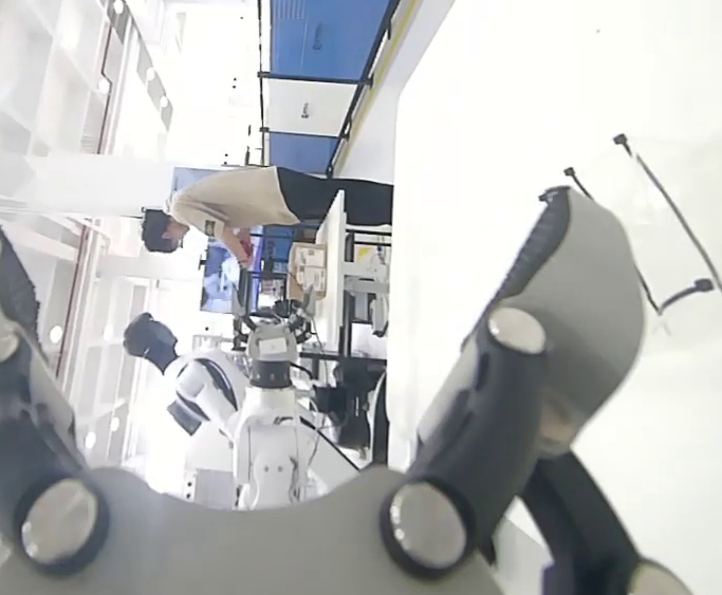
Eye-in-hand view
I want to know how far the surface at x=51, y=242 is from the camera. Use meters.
Around 4.65 m.

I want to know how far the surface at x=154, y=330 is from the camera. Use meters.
Around 2.03 m.

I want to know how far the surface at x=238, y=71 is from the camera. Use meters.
Around 5.02 m.

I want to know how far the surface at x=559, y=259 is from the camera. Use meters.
Around 0.09 m.

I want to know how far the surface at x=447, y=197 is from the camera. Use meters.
Around 0.63 m.

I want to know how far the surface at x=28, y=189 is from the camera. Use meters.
Around 3.86 m.

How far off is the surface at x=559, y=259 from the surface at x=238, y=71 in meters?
Around 5.75 m.

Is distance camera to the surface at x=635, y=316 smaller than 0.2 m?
Yep.

